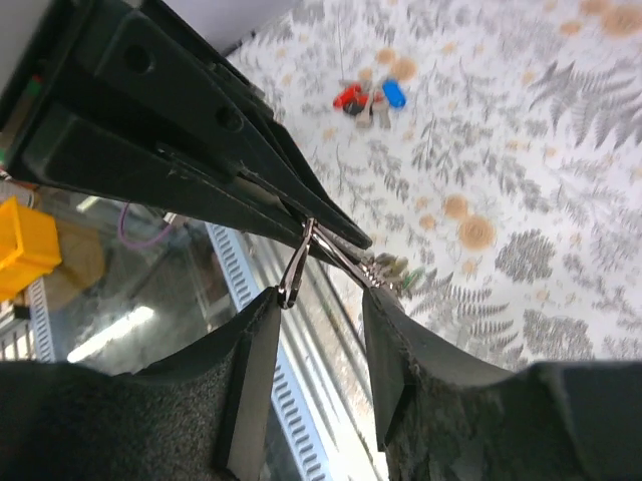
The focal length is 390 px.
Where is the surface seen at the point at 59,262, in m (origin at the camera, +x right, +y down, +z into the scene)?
(-0.469, 0.030, 0.689)

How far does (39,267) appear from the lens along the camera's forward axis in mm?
668

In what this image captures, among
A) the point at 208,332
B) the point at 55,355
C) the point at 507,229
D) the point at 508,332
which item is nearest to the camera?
the point at 508,332

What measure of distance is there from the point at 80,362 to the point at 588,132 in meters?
0.78

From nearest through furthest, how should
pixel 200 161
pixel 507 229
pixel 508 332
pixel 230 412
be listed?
pixel 230 412 < pixel 200 161 < pixel 508 332 < pixel 507 229

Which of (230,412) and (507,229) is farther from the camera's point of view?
(507,229)

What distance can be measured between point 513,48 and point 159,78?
531mm

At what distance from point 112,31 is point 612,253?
0.47m

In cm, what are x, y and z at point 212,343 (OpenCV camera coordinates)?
(-2.6, 2.2, 9.0)

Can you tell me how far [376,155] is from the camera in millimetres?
532

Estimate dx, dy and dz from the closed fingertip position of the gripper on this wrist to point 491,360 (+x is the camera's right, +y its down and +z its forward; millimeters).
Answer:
(178, 104, 266)

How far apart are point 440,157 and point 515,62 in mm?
157

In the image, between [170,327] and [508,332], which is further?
[170,327]

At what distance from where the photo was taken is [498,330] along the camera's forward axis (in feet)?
1.38

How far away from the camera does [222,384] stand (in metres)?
0.07

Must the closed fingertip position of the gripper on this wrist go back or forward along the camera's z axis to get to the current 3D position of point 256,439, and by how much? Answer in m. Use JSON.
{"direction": "back", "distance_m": 0.053}

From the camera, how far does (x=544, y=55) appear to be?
488 millimetres

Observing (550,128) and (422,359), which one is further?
(550,128)

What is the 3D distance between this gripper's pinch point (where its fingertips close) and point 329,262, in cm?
1.9

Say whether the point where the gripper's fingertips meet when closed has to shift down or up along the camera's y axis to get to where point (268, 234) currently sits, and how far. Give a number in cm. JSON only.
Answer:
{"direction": "up", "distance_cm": 2.3}

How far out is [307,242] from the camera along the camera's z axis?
6.06 inches

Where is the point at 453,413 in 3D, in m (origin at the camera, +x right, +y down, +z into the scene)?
(0.016, 0.021, 0.049)

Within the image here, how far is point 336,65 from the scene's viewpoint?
599 millimetres

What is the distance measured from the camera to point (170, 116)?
0.402 ft

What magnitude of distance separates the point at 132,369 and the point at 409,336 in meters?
0.59

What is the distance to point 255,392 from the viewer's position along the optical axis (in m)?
0.09

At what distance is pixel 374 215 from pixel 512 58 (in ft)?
0.89
